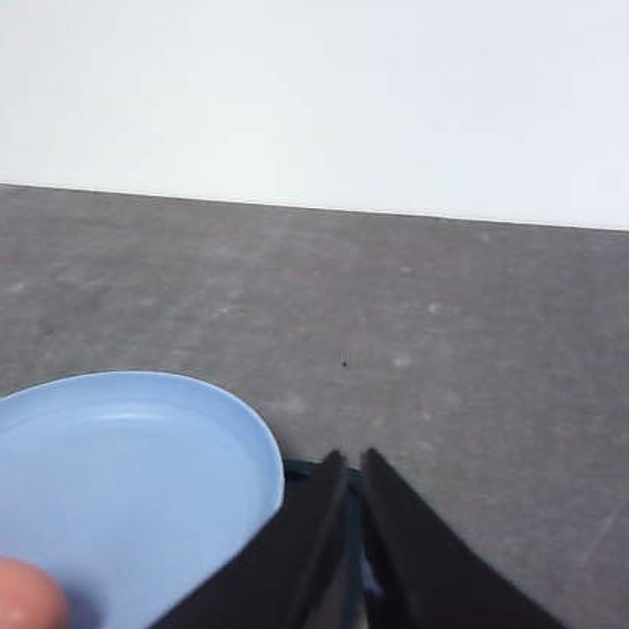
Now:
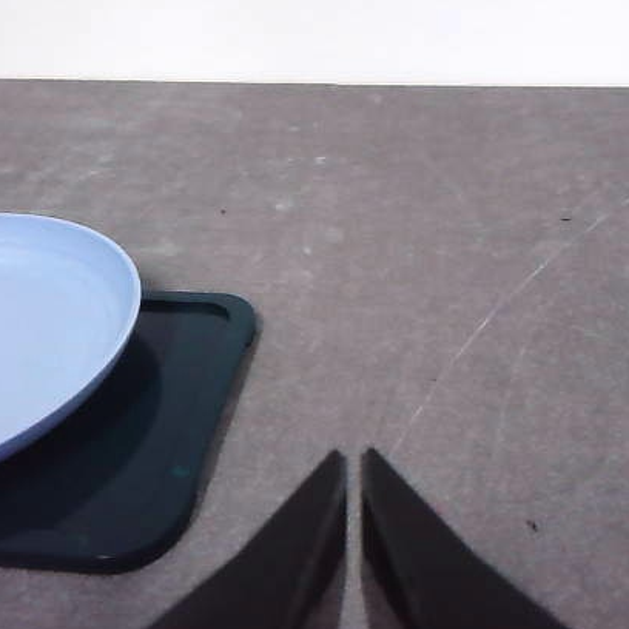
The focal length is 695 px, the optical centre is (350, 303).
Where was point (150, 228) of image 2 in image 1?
[278, 380]
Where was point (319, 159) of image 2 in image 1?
[433, 308]
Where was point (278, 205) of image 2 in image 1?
[396, 361]
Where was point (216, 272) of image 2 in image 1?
[342, 436]
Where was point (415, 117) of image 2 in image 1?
[524, 263]
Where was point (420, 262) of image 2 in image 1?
[538, 442]
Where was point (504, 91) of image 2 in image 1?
[612, 236]
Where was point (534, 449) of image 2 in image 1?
out of view
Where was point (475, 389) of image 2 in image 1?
[602, 607]
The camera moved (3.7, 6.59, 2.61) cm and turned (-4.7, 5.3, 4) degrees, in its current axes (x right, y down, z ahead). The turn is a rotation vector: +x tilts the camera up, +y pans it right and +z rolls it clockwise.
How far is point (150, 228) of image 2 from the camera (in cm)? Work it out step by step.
Same point in image 1: (278, 380)
Lens distortion: small
Corrected for the turn = (278, 380) rotated by (4.7, -5.3, -4) degrees = (216, 330)
Shift in y = 330 - 228 = 102 px
Pixels from centre = 330 - 303 = 27 px
Depth = (focal length · move down - pixels from centre · move ahead) / shift = (695 · 6.59 - 27 · 2.61) / 102 = (4580.05 - 70.47) / 102 = 4509.58 / 102 = 44.2 cm
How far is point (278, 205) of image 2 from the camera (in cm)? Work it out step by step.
Same point in image 1: (396, 361)
Lens distortion: small
Corrected for the turn = (396, 361) rotated by (4.7, -5.3, -4) degrees = (334, 303)
Shift in y = 303 - 205 = 98 px
Pixels from centre = 303 - 303 = 0 px
Depth = (focal length · move down - pixels from centre · move ahead) / shift = (695 · 6.59 - 0 · 2.61) / 98 = (4580.05 - 0) / 98 = 4580.05 / 98 = 46.7 cm
